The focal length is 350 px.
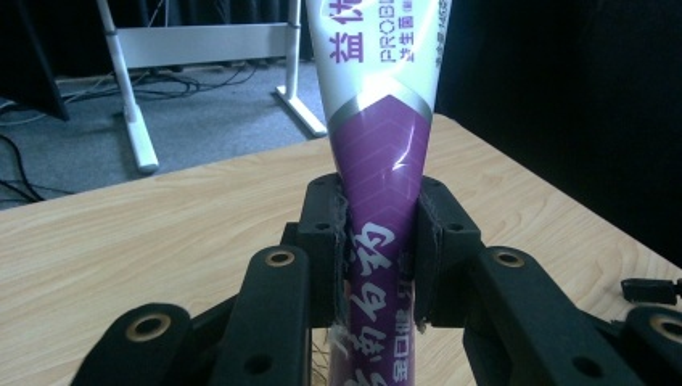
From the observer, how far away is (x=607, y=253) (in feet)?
1.359

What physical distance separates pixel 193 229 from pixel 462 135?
44.8 centimetres

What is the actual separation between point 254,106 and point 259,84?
284mm

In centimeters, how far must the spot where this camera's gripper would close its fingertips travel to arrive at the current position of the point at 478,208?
37.3

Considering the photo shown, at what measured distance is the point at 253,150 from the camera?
1517 mm

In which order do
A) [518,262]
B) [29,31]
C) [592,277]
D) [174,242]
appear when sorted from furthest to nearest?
1. [29,31]
2. [592,277]
3. [174,242]
4. [518,262]

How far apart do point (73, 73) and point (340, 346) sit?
2.166 metres

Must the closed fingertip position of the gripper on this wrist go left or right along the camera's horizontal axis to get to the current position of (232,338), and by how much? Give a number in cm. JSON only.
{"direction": "left", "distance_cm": 2.7}

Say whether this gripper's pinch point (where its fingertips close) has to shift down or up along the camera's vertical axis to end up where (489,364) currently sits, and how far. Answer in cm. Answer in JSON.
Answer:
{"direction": "down", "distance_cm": 2.7}

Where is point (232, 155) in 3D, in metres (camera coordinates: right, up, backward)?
(-0.451, 0.157, -1.468)

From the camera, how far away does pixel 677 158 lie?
940mm

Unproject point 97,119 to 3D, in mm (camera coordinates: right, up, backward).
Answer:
(-1071, 322, -1528)

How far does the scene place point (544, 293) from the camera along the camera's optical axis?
0.062 meters

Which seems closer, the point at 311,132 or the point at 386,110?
the point at 386,110

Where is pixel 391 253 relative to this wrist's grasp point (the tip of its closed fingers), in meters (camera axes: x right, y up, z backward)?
(0.003, -0.009, 0.022)

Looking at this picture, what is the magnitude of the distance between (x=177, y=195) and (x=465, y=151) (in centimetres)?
41.6

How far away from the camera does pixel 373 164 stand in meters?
0.089

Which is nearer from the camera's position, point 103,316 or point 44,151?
point 103,316

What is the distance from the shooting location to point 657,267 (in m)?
0.410

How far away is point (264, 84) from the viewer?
203.0cm

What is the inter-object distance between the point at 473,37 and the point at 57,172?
1720mm

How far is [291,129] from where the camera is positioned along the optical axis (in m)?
1.696

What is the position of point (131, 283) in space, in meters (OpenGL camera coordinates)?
(-0.179, -0.079, -0.297)

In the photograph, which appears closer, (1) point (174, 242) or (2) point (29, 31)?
(1) point (174, 242)

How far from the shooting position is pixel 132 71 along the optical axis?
5.830ft

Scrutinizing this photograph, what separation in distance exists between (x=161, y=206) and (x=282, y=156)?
0.163 metres

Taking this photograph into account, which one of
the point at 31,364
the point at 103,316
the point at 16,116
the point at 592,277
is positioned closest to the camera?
the point at 31,364
